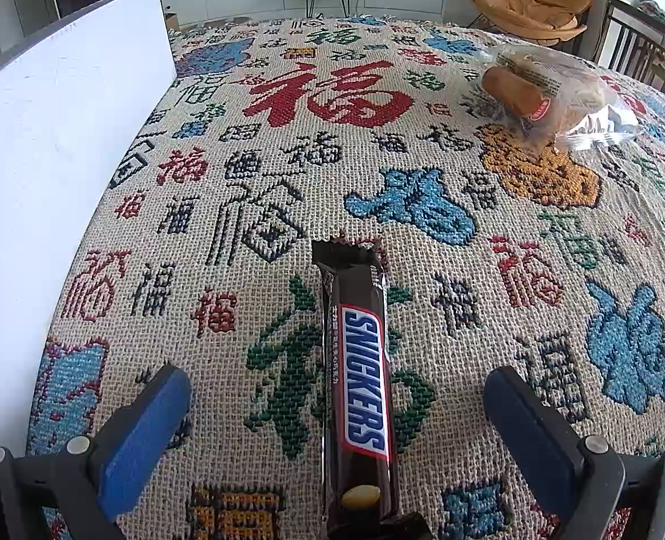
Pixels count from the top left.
Report the depth value at the spot at (x=285, y=518). No need to be exact. Answer: about 9 centimetres
i need the depth for the spot at (x=561, y=367)
No need to be exact. Answer: about 11 centimetres
I want to know how far the spot at (x=430, y=328) is from the camera. No need to be exact. Answer: about 12 centimetres
What's the depth to the spot at (x=416, y=209)? No need to be exact. Answer: about 16 centimetres
From the camera, how far is the spot at (x=116, y=352)? No need to be exact. Answer: about 12 centimetres
Is the gap between the camera and the spot at (x=420, y=271) smaller than 7 centimetres? Answer yes or no. Answer: no
how far away is the spot at (x=356, y=352) from the camera in this shot
No need to be exact. Answer: about 10 centimetres
